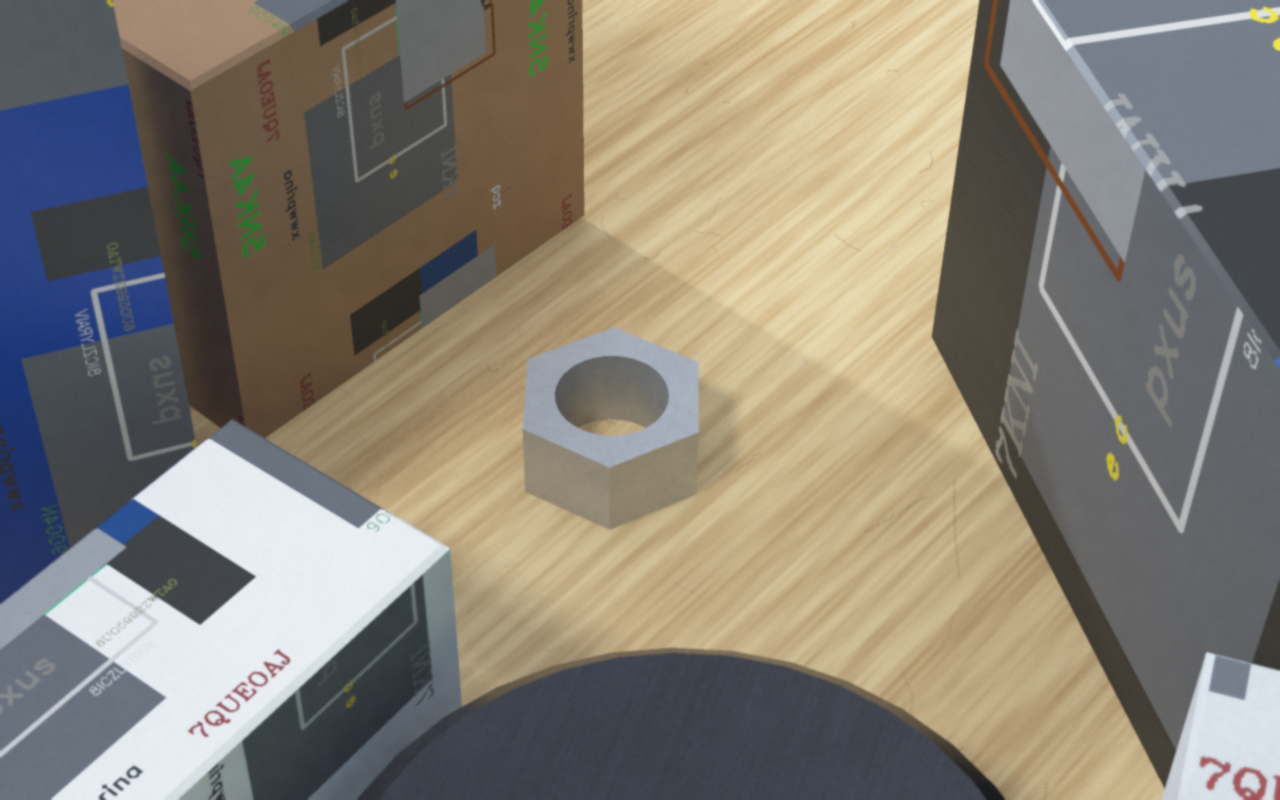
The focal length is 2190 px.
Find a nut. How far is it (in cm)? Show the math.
Position in the image: (611, 392)
Edge pixels: (523, 428), (698, 428)
Size in pixels = 698 - 523 = 175 px
Actual size ~ 2.5 cm
Depth = focal length * actual size / size in pixels = 2190 * 2.5 / 175 = 31.3 cm
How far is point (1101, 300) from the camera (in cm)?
28.3
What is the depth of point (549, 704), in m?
0.26
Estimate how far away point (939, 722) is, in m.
0.30
